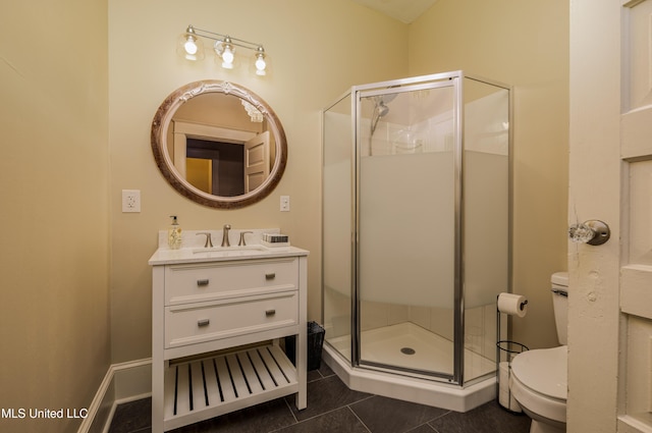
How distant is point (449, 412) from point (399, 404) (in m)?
0.26

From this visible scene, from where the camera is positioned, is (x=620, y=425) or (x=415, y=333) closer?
(x=620, y=425)

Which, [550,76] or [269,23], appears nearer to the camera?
[550,76]

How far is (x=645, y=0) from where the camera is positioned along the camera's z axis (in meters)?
0.61

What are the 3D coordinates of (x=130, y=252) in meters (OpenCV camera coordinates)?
(-1.12, 0.20, 1.69)

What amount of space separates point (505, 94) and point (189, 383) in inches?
99.1

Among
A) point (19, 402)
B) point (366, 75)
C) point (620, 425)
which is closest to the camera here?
point (620, 425)

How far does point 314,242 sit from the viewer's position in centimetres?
220

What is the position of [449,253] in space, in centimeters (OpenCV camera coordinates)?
(71, 21, 169)

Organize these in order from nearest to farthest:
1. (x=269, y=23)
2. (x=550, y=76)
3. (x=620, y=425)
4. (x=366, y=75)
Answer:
(x=620, y=425)
(x=550, y=76)
(x=269, y=23)
(x=366, y=75)

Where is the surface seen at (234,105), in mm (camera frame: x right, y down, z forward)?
(-590, -719, 1906)

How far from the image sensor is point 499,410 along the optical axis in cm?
157

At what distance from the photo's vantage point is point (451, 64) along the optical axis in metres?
2.29

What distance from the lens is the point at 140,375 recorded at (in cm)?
170

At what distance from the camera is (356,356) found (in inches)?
72.4

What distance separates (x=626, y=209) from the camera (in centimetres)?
63

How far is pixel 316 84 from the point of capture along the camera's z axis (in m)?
2.21

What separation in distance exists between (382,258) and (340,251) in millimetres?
320

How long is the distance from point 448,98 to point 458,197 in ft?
1.92

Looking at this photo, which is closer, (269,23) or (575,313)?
(575,313)

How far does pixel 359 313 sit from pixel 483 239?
890mm

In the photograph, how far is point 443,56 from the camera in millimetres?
2352

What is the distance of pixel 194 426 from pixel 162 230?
3.43 feet
